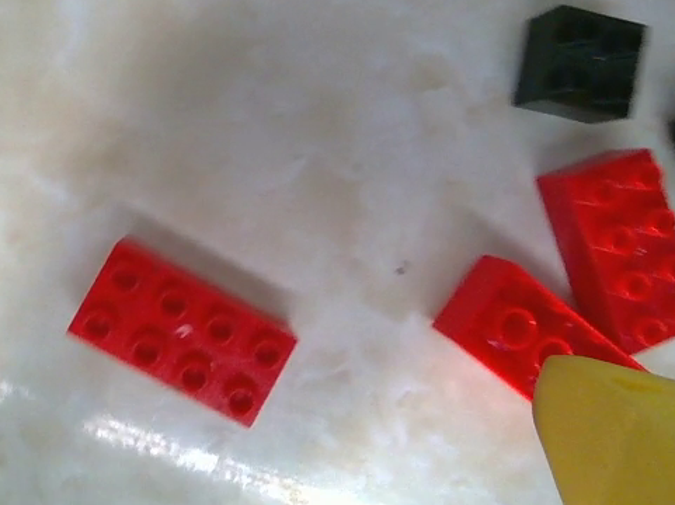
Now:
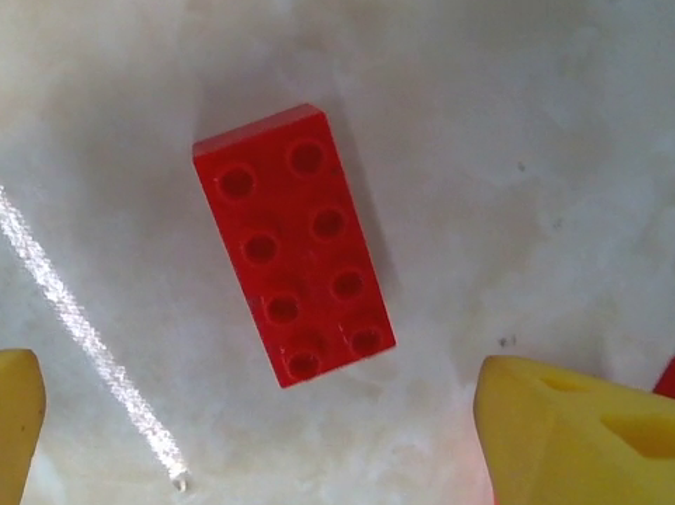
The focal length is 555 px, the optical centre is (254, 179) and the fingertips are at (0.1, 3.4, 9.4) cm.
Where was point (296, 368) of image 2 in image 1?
[245, 407]
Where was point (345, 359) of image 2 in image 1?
[273, 377]
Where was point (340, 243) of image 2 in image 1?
[193, 308]
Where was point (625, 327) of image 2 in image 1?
[480, 188]
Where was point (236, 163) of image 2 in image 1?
[88, 315]
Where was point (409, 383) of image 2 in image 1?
[362, 351]
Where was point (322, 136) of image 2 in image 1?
[125, 258]
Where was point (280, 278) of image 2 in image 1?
[178, 359]
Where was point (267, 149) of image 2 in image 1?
[100, 291]
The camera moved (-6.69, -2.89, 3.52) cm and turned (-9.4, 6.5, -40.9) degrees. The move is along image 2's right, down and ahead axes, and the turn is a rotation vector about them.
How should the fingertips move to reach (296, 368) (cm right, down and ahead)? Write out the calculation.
Match in image 1: (245, 407)
Lens distortion: small
With the camera's turn undone = (245, 407) rotated by (9.4, -6.5, 40.9) degrees = (75, 237)
Disparity in x = 75 − 296 = -221 px
Pixels from centre = 75 − 254 = -179 px
Depth = (focal length × move right − pixels from centre × move ahead) ÷ disparity = (555 × (-6.69) − (-179) × 3.52) ÷ (-221) = (-3712.95 − (-630.08)) ÷ (-221) = -3082.87 ÷ (-221) = 13.9 cm
Right of the camera = (x − centre x) × depth ÷ focal length = (296 − 254) × 13.9 ÷ 555 = 1.1 cm
Down from the camera = (y − centre y) × depth ÷ focal length = (368 − 179) × 13.9 ÷ 555 = 4.7 cm
Offset = (right, down, depth) − fingertips = (1.1, 4.7, 13.9) − (0.1, 3.4, 9.4) = (1.0, 1.3, 4.5) cm
If I closed now, would that point be between the fingertips? no
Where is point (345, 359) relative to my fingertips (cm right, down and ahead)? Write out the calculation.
Match in image 1: (273, 377)
Lens distortion: small
With the camera's turn undone = (273, 377) rotated by (9.4, -6.5, 40.9) degrees = (115, 233)
Disparity in x = 115 − 345 = -230 px
Pixels from centre = 115 − 254 = -139 px
Depth = (focal length × move right − pixels from centre × move ahead) ÷ disparity = (555 × (-6.69) − (-139) × 3.52) ÷ (-230) = (-3712.95 − (-489.28)) ÷ (-230) = -3223.67 ÷ (-230) = 14.0 cm
Right of the camera = (x − centre x) × depth ÷ focal length = (345 − 254) × 14.0 ÷ 555 = 2.3 cm
Down from the camera = (y − centre y) × depth ÷ focal length = (359 − 179) × 14.0 ÷ 555 = 4.5 cm
Offset = (right, down, depth) − fingertips = (2.3, 4.5, 14.0) − (0.1, 3.4, 9.4) = (2.2, 1.1, 4.6) cm
If I closed now, would that point be between the fingertips? no
